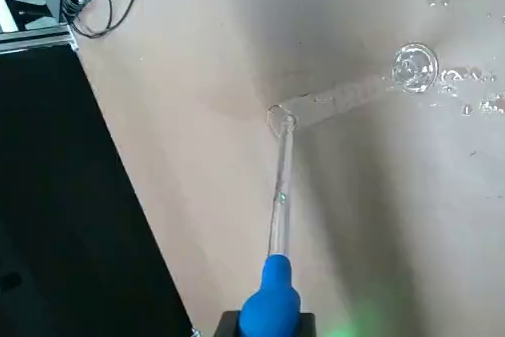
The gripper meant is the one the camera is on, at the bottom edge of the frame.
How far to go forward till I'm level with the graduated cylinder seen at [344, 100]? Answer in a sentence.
The graduated cylinder seen at [344, 100] is 24.6 cm ahead.
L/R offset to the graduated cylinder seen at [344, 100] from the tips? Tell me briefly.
Roughly 6.1 cm right.
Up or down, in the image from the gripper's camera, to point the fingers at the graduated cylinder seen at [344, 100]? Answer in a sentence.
Head up to aim at the graduated cylinder seen at [344, 100].
